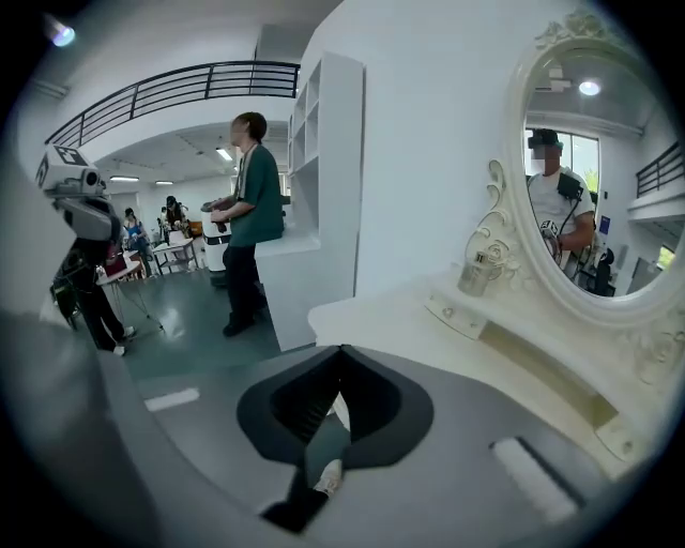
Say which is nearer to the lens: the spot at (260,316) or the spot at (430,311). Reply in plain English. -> The spot at (430,311), it seems.
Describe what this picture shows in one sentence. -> A fisheye view of a bright indoor space shows a gripper in front of a cream vanity table with an oval mirror, with a person in a green shirt standing by white shelves and other people and equipment in the background.
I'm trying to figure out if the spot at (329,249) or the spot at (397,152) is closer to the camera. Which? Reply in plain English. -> the spot at (397,152)
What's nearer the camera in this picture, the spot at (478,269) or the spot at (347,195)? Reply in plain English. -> It's the spot at (478,269).
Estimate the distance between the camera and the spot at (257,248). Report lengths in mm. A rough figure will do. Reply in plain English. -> About 956 mm from the camera.
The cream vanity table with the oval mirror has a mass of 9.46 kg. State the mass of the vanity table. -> 9.46 kg
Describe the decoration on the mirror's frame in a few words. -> Ornate carved scrolls and flourishes
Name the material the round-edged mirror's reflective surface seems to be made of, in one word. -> Glass
